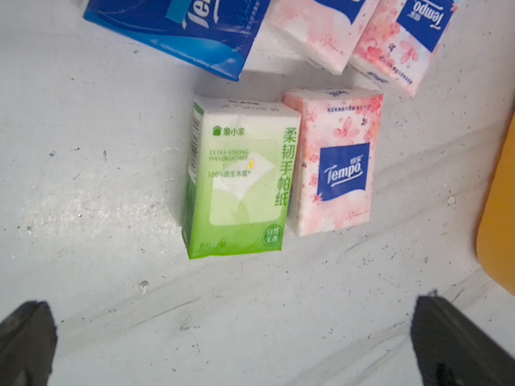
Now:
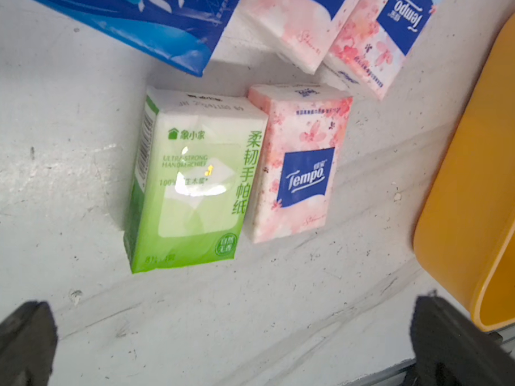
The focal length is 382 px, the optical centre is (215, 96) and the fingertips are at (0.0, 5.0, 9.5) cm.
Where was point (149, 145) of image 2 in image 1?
[197, 143]
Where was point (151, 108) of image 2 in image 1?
[198, 111]
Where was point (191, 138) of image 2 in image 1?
[233, 134]
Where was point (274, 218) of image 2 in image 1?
[316, 212]
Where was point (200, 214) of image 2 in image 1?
[246, 204]
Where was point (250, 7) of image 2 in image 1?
[276, 19]
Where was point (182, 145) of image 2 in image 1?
[225, 141]
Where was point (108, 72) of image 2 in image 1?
[162, 85]
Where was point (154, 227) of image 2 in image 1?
[206, 216]
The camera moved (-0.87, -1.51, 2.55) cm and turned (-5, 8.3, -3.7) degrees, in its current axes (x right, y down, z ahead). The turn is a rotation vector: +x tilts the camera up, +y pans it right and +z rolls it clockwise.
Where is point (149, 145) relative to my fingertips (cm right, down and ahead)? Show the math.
In image 1: (197, 143)
Lens distortion: small
Corrected for the turn = (197, 143) rotated by (5, -8.3, 3.7) degrees = (139, 107)
Parallax in y = 107 - 145 = -38 px
Pixels from centre = 107 - 96 = 11 px
Depth = (focal length * move down - pixels from centre * move ahead) / parallax = (382 * (-1.51) - 11 * 2.55) / (-38) = (-576.82 - 28.05) / (-38) = -604.87 / (-38) = 15.9 cm
Right of the camera = (x - centre x) * depth / focal length = (149 - 215) * 15.9 / 382 = -2.7 cm
Down from the camera = (y - centre y) * depth / focal length = (145 - 96) * 15.9 / 382 = 2.0 cm
Offset = (right, down, depth) - fingertips = (-2.7, 2.0, 15.9) - (0.0, 5.0, 9.5) = (-2.7, -3.0, 6.4) cm
Between the fingers? no
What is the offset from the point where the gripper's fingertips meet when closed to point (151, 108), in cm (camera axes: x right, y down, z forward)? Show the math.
In image 1: (198, 111)
Lens distortion: small
Corrected for the turn = (198, 111) rotated by (5, -8.3, 3.7) degrees = (142, 75)
Parallax in y = 75 - 108 = -33 px
Pixels from centre = 75 - 96 = -21 px
Depth = (focal length * move down - pixels from centre * move ahead) / parallax = (382 * (-1.51) - (-21) * 2.55) / (-33) = (-576.82 - (-53.55)) / (-33) = -523.27 / (-33) = 15.9 cm
Right of the camera = (x - centre x) * depth / focal length = (151 - 215) * 15.9 / 382 = -2.7 cm
Down from the camera = (y - centre y) * depth / focal length = (108 - 96) * 15.9 / 382 = 0.5 cm
Offset = (right, down, depth) - fingertips = (-2.7, 0.5, 15.9) - (0.0, 5.0, 9.5) = (-2.7, -4.5, 6.4) cm
Between the fingers? no
